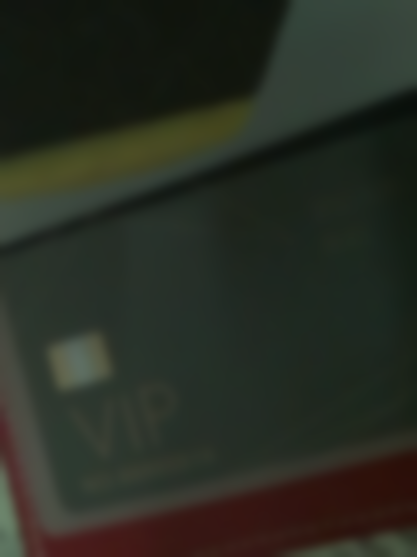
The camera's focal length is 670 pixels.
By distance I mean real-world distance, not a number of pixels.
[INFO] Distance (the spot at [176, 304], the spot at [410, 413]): 4 cm.
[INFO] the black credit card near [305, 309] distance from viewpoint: 12 cm.
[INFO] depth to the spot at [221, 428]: 12 cm.
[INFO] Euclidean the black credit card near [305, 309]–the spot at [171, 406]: 3 cm.
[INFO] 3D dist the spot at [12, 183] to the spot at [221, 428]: 7 cm.
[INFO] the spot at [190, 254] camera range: 12 cm.
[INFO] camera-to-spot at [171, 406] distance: 12 cm.
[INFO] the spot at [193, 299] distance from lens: 12 cm.
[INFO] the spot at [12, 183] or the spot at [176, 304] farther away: The spot at [176, 304].
